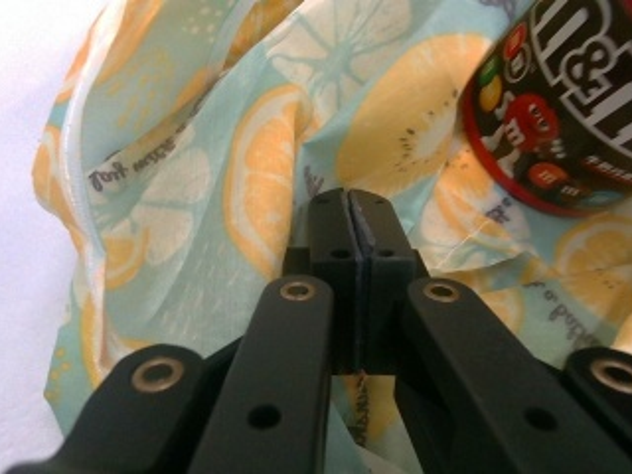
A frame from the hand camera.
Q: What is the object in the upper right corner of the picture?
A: It is a brown and red cylindrical M&M's container.
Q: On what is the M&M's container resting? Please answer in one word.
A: Fabric
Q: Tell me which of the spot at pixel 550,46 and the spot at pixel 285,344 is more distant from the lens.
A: the spot at pixel 550,46
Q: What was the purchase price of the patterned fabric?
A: The purchase price of the fabric cannot be determined from the photo.
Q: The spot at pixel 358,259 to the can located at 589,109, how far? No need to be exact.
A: 6 centimetres
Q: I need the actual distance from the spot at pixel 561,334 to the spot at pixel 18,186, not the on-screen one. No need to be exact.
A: 14 centimetres
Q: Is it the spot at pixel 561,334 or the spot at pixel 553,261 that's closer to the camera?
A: the spot at pixel 561,334
